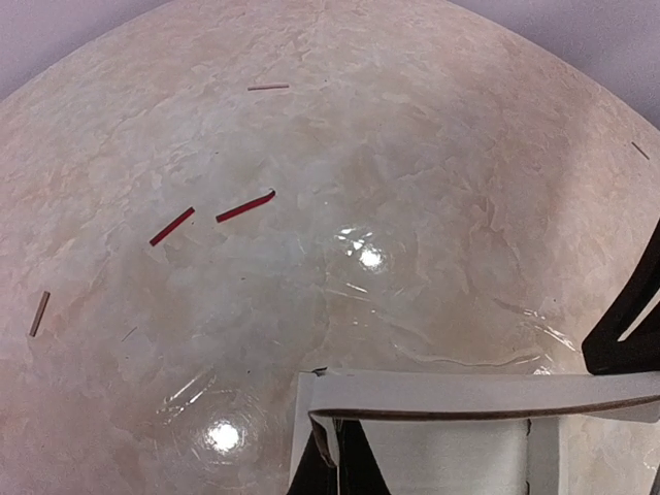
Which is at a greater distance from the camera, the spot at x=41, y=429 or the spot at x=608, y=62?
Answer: spot at x=608, y=62
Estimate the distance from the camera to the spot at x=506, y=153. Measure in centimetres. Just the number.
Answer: 27.5
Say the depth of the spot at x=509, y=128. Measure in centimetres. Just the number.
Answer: 29.4
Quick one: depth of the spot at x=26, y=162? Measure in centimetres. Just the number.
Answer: 23.2
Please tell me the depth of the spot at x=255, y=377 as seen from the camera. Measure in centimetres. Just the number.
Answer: 17.3
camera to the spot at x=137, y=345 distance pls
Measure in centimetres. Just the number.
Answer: 17.3
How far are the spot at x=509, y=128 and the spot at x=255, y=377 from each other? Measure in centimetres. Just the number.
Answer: 29.3
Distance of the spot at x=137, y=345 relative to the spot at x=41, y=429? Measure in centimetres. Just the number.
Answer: 8.2
